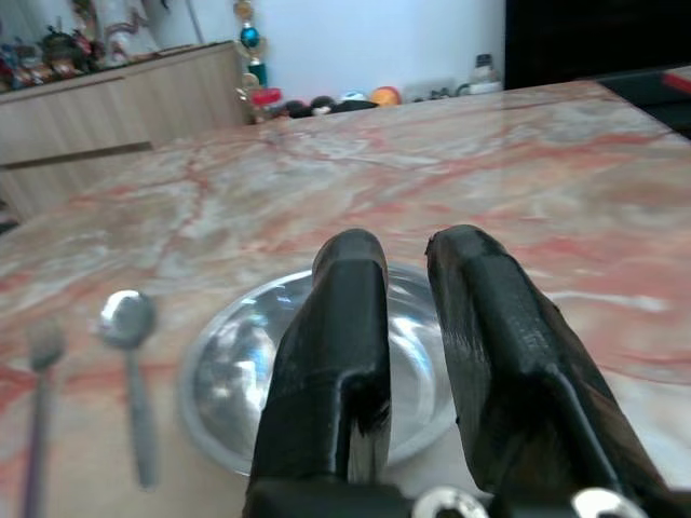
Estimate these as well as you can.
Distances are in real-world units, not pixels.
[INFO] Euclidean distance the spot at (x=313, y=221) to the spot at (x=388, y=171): 15.2 cm
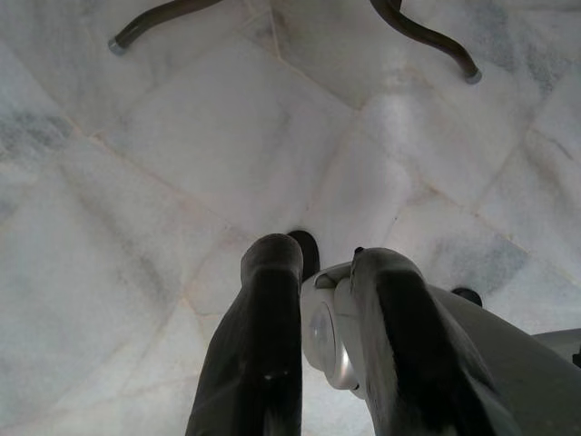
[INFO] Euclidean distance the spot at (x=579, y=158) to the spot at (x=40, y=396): 107.1 cm
